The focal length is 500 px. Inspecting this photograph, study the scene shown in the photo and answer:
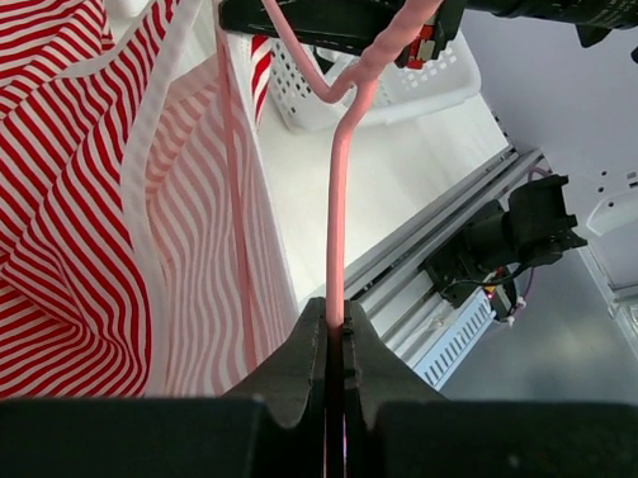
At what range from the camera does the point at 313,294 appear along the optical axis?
473 mm

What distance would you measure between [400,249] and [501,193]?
25.3 centimetres

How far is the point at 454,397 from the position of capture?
536 millimetres

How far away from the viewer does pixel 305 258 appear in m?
0.480

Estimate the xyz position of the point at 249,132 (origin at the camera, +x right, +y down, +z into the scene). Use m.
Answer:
(-0.029, -0.045, 0.209)

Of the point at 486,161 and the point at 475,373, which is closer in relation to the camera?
the point at 475,373

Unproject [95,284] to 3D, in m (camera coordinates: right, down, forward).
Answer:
(-0.125, 0.026, 0.283)

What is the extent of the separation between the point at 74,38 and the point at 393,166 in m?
0.358

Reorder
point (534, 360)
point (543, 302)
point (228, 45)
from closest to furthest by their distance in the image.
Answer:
point (228, 45)
point (534, 360)
point (543, 302)

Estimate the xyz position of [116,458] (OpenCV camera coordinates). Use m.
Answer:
(-0.013, 0.014, 0.032)

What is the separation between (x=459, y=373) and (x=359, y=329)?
48.9 centimetres

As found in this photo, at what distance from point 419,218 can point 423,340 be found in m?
0.149

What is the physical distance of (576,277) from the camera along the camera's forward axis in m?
0.778

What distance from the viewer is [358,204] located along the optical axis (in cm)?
54.3

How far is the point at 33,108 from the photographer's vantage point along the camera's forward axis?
322 millimetres

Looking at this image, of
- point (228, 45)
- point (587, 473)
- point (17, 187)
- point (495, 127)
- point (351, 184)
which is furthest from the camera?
point (495, 127)

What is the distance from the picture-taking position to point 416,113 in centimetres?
48.5

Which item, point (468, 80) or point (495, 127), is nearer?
point (468, 80)

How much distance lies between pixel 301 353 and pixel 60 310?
26.2cm

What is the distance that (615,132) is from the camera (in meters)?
0.743

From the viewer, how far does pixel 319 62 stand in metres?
0.514

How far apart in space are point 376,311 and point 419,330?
0.203 ft

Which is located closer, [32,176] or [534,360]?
[32,176]
